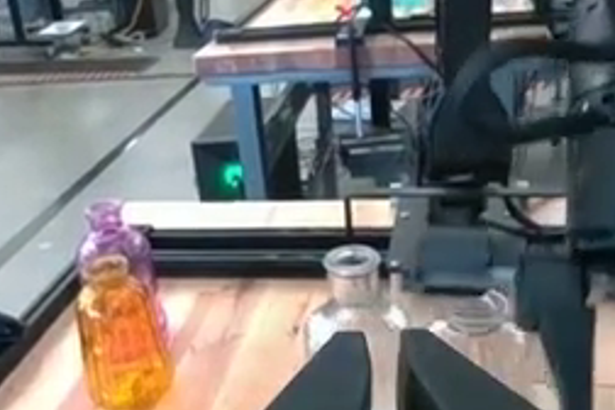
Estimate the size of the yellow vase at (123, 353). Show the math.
True size ≈ 11.5 cm
Edges: (94, 262), (140, 407)
Size in the image = √((140 - 94)² + (407 - 262)²) = 152 px
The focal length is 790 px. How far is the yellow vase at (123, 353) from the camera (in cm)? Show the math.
Depth = focal length × true size / size in the image = 790 × 11.5 / 152 = 59.8 cm
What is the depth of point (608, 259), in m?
0.310
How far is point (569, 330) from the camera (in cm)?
30.6
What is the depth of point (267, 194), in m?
2.053
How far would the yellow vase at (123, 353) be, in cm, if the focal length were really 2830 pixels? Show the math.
Depth = focal length × true size / size in the image = 2830 × 11.5 / 152 = 214.1 cm
